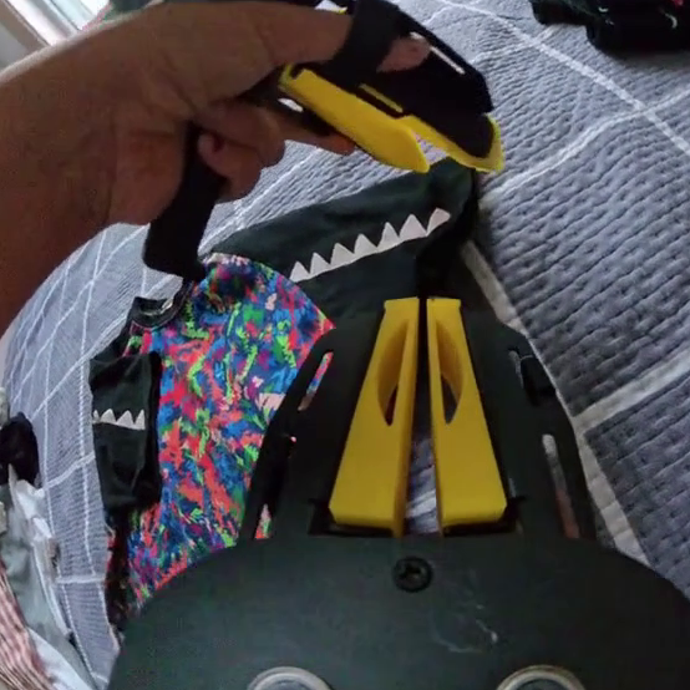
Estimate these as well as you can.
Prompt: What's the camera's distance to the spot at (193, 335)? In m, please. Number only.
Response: 0.287

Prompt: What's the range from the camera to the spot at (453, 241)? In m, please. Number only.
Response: 0.189

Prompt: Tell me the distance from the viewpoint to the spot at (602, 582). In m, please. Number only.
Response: 0.038

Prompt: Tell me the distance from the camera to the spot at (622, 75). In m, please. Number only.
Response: 0.149

